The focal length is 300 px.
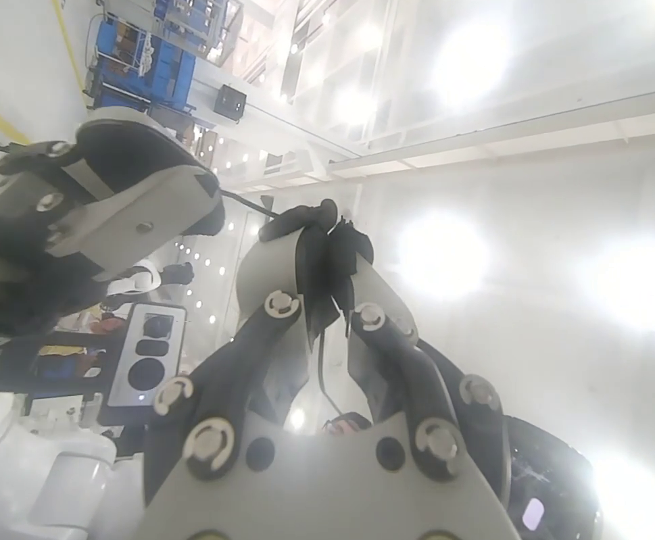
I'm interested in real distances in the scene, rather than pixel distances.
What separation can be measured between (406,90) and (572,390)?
6712mm

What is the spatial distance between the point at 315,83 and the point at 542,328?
872.0cm

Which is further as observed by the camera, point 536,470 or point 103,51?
point 103,51

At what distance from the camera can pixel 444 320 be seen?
19.061 ft

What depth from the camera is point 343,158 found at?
8.46 metres

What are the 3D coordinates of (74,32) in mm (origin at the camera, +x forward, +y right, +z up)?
(3496, -3129, 2957)

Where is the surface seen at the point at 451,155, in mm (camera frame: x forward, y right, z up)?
(5556, 2416, 2237)

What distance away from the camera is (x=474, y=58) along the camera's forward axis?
547.4cm

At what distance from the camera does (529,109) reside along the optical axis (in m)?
4.66

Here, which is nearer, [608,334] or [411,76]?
[608,334]

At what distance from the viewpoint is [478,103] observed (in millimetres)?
5389

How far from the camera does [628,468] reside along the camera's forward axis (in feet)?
12.14

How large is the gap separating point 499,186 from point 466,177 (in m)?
0.69

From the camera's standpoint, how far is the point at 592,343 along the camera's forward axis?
402.3cm

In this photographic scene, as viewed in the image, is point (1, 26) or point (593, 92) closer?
point (1, 26)

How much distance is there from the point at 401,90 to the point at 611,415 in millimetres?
7173

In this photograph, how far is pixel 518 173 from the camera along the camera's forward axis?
489.1 cm

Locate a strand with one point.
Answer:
(247, 203)
